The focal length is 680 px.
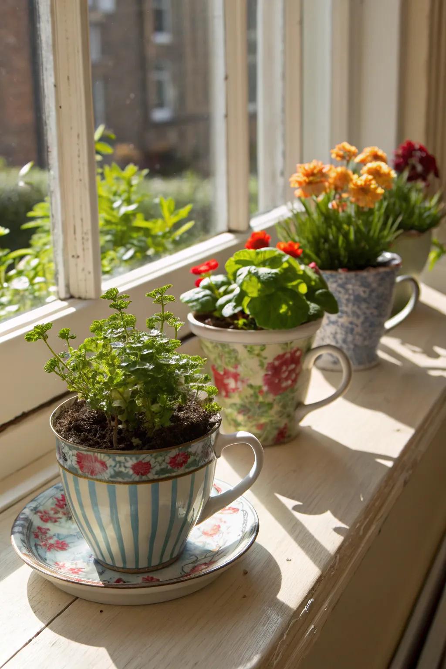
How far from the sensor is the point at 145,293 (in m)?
0.98

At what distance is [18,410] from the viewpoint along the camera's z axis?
771 mm

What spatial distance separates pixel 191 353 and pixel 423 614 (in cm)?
55

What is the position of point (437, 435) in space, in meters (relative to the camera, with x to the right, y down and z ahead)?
(0.35, 0.17, 1.13)

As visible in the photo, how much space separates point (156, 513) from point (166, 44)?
0.89m

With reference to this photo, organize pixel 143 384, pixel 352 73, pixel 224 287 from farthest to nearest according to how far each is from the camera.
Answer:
pixel 352 73 → pixel 224 287 → pixel 143 384

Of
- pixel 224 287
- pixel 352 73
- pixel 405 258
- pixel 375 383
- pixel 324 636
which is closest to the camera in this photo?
pixel 324 636

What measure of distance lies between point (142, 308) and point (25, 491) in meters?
0.32

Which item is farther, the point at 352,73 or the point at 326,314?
the point at 352,73

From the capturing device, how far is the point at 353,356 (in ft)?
3.56

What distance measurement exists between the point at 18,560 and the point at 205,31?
91 cm

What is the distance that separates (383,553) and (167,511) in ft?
1.58

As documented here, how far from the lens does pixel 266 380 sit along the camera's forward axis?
80 cm

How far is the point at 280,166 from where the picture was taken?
1439 mm

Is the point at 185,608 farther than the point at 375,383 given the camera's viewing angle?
No

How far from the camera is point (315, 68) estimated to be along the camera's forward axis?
154 centimetres

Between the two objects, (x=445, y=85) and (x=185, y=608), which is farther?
(x=445, y=85)

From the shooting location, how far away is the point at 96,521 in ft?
1.74

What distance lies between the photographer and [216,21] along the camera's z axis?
3.70ft

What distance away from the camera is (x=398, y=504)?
0.96 metres

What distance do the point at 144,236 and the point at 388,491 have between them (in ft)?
1.89

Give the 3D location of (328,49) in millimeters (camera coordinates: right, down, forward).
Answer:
(235, -636, 1523)

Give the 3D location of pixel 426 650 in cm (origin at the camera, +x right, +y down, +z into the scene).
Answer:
(30, 46, 100)
